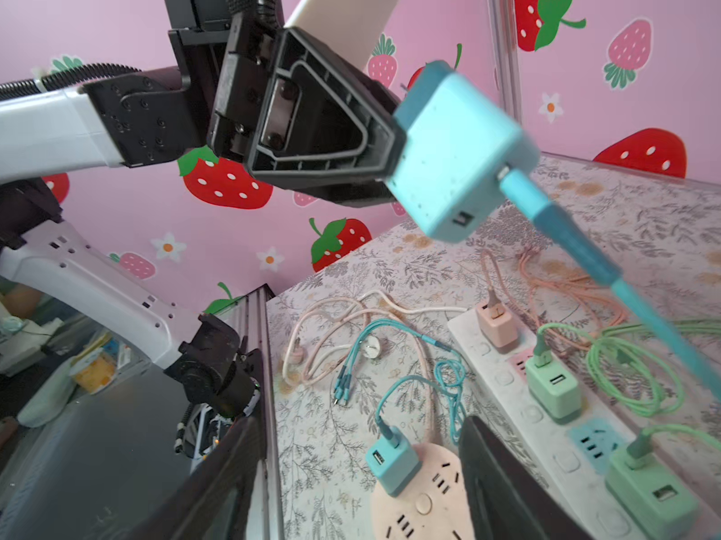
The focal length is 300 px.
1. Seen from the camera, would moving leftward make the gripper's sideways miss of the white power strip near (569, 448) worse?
Yes
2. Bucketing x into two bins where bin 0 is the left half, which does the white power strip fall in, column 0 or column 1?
Column 1
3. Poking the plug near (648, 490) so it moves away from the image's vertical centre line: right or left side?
Left
